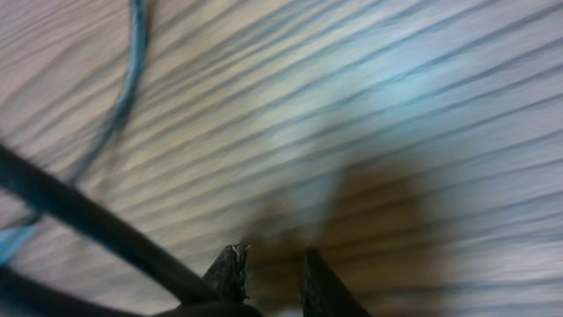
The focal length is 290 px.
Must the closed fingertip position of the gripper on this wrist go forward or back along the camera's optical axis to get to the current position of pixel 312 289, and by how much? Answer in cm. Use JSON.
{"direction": "back", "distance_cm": 2.1}

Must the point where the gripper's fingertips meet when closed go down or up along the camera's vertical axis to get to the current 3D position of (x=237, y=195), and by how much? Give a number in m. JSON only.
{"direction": "up", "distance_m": 0.021}

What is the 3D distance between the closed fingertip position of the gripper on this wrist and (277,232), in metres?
0.011

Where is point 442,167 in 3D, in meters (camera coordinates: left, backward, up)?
(-0.051, -0.088, -0.003)

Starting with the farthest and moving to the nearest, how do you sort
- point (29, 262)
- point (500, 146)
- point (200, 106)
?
point (29, 262) > point (200, 106) > point (500, 146)

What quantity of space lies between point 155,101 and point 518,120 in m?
0.128

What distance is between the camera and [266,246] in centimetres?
10.3

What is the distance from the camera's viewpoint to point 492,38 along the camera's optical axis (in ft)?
0.280

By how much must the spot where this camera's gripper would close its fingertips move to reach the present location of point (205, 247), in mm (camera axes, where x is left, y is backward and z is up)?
(28, -15, 0)

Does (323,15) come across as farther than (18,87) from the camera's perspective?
No

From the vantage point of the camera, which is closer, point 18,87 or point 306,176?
point 306,176

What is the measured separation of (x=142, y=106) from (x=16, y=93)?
78 mm

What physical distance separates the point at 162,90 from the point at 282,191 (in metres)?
0.066

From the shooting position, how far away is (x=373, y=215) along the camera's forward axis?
0.306 ft

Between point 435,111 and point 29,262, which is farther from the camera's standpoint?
point 29,262

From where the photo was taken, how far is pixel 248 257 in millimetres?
105

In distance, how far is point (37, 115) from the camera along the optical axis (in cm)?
13.8

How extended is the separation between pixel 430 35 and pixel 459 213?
0.056 meters

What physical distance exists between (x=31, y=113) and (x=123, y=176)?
65 millimetres

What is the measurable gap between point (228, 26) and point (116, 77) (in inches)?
2.21

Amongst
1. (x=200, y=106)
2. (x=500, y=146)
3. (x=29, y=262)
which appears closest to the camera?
(x=500, y=146)

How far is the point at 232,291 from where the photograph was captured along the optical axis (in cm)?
6.9

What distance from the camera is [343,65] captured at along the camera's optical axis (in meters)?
0.097

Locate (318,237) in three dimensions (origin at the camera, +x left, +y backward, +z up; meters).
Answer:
(-0.014, -0.098, -0.028)

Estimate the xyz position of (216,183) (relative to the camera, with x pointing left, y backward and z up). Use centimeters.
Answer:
(2.4, -10.9, -1.0)

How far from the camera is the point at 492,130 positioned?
0.085 meters

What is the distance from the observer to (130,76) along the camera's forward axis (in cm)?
12.3
